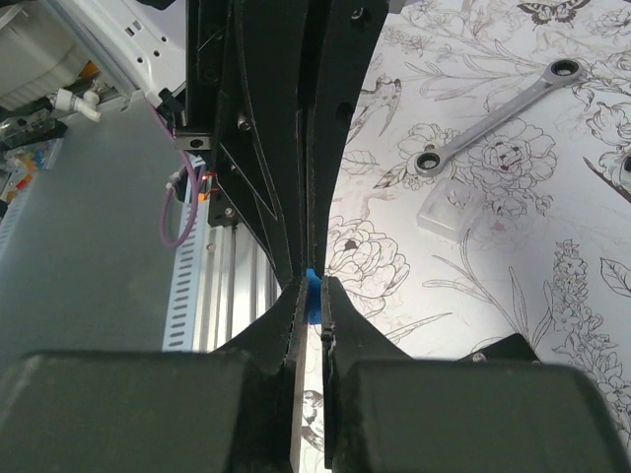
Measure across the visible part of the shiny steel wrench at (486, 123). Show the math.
Real size ≈ 23.5 cm
Endpoints: (417, 170), (578, 62)
Apparent size = √((578 - 417)² + (170 - 62)²) = 194 px
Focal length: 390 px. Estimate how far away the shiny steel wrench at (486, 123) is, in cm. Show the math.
Depth = focal length × real size / apparent size = 390 × 23.5 / 194 = 47.2 cm
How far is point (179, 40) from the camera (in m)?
0.418
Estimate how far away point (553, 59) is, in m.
0.482
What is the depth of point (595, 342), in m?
0.314
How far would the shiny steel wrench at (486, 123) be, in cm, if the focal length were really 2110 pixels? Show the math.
Depth = focal length × real size / apparent size = 2110 × 23.5 / 194 = 255.6 cm
